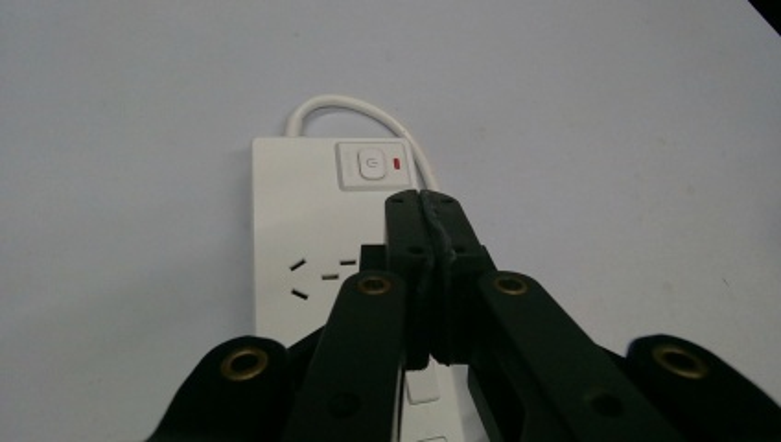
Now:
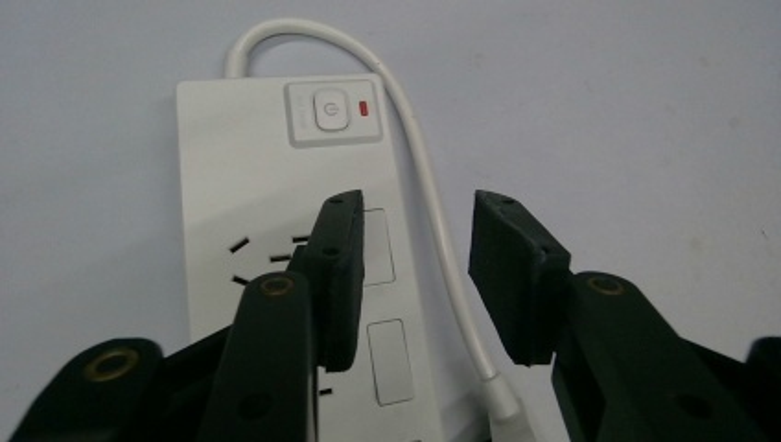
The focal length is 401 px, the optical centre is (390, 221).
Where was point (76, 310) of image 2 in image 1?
[152, 317]
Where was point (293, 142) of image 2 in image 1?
[342, 187]
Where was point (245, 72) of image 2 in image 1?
[301, 134]
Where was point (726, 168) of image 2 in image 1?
[688, 226]
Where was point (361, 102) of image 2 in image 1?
[395, 158]
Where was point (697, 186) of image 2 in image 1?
[665, 239]
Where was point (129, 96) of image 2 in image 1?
[207, 148]
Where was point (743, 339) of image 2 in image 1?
hidden
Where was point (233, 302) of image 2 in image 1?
[291, 311]
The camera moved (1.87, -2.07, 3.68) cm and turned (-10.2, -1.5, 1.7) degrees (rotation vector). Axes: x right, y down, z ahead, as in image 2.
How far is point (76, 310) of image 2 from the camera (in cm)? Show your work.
In image 1: (152, 317)
Lens distortion: small
Corrected for the turn = (152, 317) rotated by (10.2, 1.5, -1.7) degrees = (174, 250)
Parallax in x = 174 - 76 = 98 px
Pixels from centre = 174 - 390 = -216 px
Depth = (focal length × move right - pixels from centre × move ahead) / parallax = (401 × 1.87 - (-216) × 3.68) / 98 = (749.87 - (-794.88)) / 98 = 1544.75 / 98 = 15.8 cm
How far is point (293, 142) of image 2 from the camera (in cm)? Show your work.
In image 1: (342, 187)
Lens distortion: small
Corrected for the turn = (342, 187) rotated by (10.2, 1.5, -1.7) degrees = (349, 115)
Parallax in x = 349 - 293 = 56 px
Pixels from centre = 349 - 390 = -41 px
Depth = (focal length × move right - pixels from centre × move ahead) / parallax = (401 × 1.87 - (-41) × 3.68) / 56 = (749.87 - (-150.88)) / 56 = 900.75 / 56 = 16.1 cm
